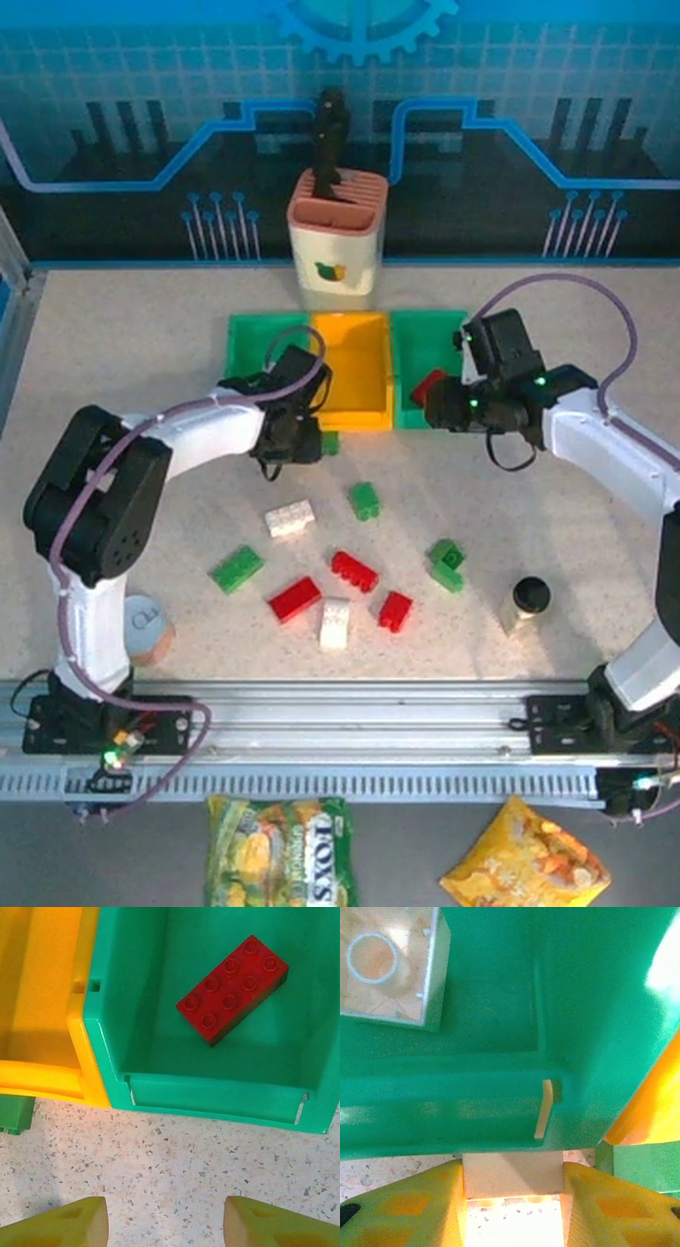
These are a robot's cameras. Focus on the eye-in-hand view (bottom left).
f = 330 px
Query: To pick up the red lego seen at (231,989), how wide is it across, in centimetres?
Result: about 3.4 centimetres
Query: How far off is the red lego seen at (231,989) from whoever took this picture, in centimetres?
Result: about 20.0 centimetres
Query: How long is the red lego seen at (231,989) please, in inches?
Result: about 2.5 inches
